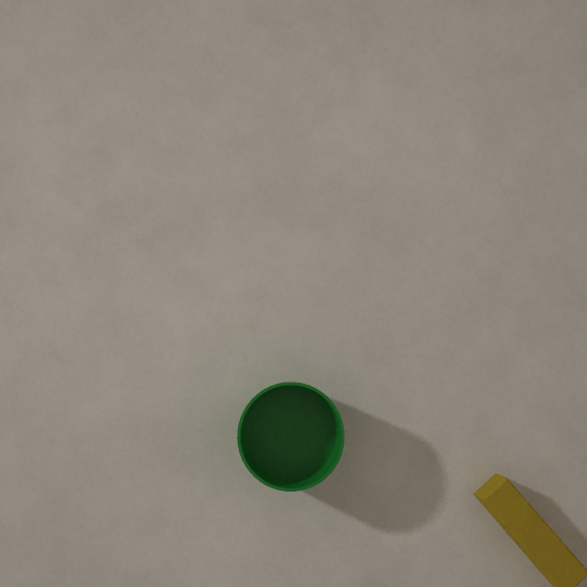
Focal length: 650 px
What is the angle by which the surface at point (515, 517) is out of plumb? ~90°
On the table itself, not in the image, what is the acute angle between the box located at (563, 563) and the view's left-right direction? ~50°
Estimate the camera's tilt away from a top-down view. ~9°
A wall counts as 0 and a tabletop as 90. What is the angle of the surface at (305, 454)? ~90°
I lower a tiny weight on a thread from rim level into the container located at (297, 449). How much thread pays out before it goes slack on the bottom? ~0.03 metres
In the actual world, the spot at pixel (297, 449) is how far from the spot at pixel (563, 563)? ~0.14 metres
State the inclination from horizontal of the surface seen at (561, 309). ~0°
